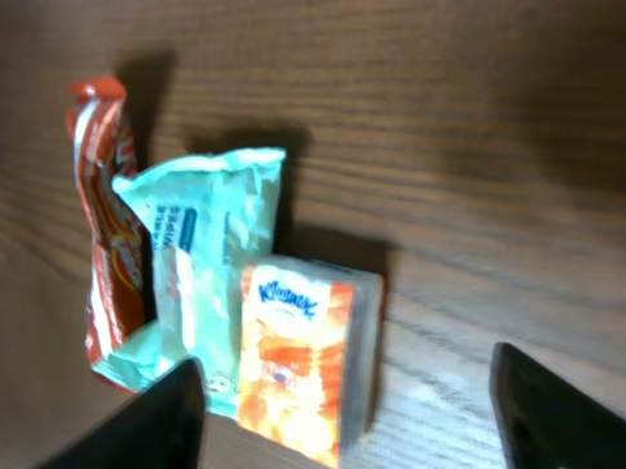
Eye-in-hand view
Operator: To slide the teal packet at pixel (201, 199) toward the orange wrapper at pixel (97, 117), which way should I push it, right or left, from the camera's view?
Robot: left
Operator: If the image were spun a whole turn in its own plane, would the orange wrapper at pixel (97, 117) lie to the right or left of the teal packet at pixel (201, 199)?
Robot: left
